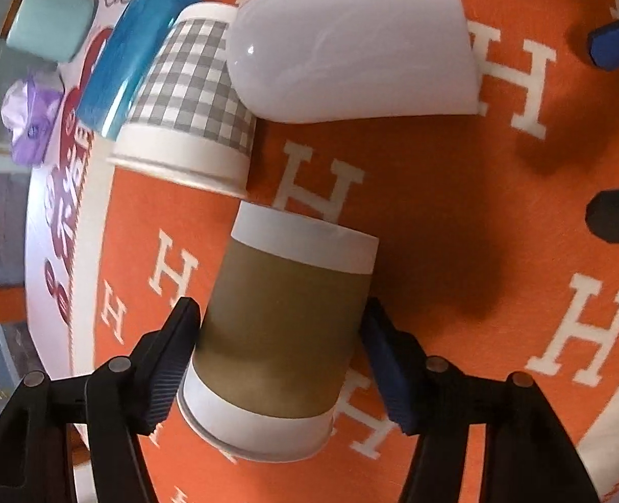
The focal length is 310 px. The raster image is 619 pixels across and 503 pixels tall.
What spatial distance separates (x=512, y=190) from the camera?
11.1 centimetres

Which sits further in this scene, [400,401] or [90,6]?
[90,6]

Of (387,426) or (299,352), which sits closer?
(299,352)

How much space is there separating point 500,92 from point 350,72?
7.4 centimetres

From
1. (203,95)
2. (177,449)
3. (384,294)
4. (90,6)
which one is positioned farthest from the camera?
(90,6)

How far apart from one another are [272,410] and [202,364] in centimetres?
3.0

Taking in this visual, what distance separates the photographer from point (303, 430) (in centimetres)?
10.1

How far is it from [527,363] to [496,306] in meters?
0.035

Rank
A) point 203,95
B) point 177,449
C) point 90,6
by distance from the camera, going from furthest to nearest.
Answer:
point 90,6, point 177,449, point 203,95

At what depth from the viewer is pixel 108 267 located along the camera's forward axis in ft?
0.840

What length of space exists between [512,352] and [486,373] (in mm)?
16

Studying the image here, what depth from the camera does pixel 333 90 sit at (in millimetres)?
99

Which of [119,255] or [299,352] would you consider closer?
[299,352]

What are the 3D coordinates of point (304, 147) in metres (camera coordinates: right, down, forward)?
(-0.002, -0.053, 0.153)

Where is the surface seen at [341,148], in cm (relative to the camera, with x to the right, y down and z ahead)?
(1.6, -4.9, 14.4)

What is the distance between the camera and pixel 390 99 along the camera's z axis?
96 mm

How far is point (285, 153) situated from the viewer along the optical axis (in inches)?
6.24

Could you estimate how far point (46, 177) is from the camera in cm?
36.0

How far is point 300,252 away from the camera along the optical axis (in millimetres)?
96

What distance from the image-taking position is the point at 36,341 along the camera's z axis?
491 millimetres

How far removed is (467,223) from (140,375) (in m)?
0.132

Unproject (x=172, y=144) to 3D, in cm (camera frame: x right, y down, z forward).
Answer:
(-5.4, -4.2, 11.1)

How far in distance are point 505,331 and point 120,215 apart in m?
0.288
